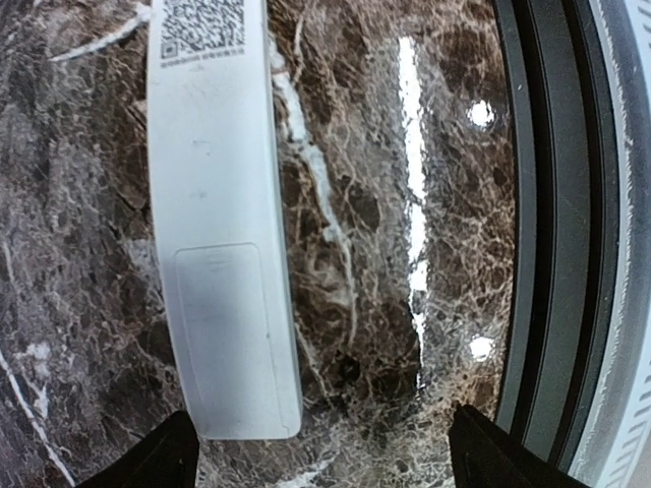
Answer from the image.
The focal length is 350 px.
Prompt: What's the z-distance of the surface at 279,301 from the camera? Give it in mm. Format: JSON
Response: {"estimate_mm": 92}

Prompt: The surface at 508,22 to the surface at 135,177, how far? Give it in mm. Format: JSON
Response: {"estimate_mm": 151}

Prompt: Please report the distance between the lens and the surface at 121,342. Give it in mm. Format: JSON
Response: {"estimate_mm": 114}

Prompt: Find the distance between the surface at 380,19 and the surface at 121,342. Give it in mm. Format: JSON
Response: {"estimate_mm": 150}

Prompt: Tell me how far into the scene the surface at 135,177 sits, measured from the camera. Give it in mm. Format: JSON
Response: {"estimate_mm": 108}

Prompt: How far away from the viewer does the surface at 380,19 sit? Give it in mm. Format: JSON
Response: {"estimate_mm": 103}

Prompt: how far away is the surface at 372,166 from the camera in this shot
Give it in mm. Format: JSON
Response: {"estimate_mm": 109}

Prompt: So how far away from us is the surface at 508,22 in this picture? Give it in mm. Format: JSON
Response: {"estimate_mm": 103}

